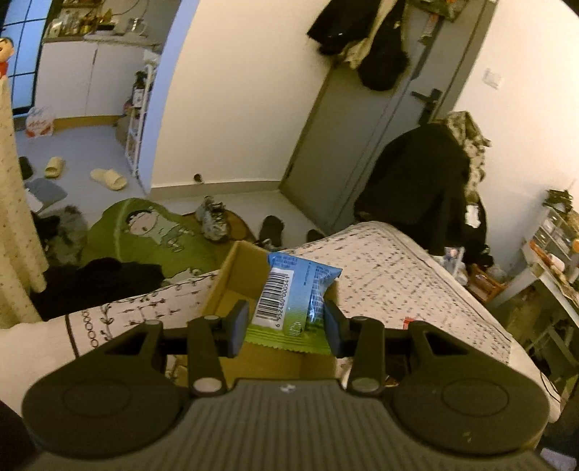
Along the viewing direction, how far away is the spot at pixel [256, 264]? 383 millimetres.
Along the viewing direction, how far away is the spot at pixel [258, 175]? 1691 millimetres.
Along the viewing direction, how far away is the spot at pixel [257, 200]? 1667 millimetres.
